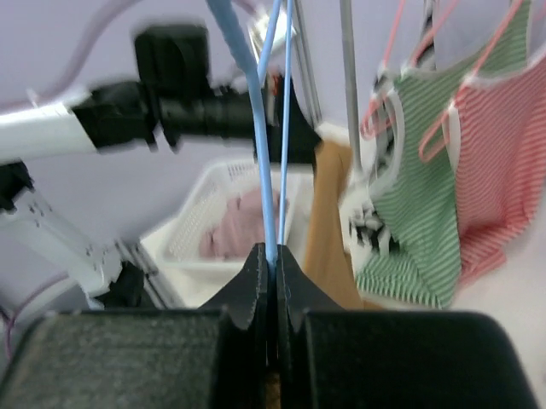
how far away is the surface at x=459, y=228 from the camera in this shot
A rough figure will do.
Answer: The surface at x=459, y=228 appears at a camera distance of 52 cm.
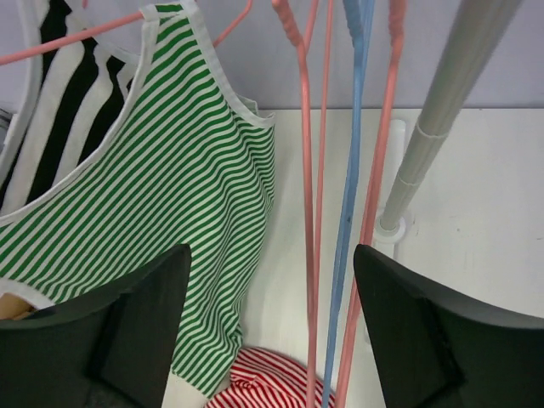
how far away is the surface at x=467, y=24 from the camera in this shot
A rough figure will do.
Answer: The surface at x=467, y=24 appears at a camera distance of 13 cm.
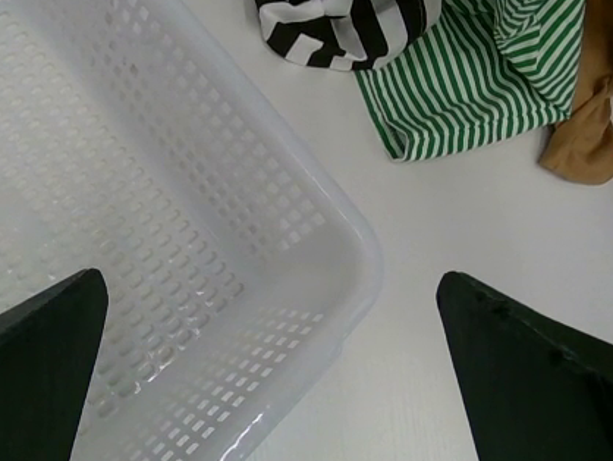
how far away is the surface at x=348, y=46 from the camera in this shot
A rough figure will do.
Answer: The surface at x=348, y=46 appears at a camera distance of 46 cm.
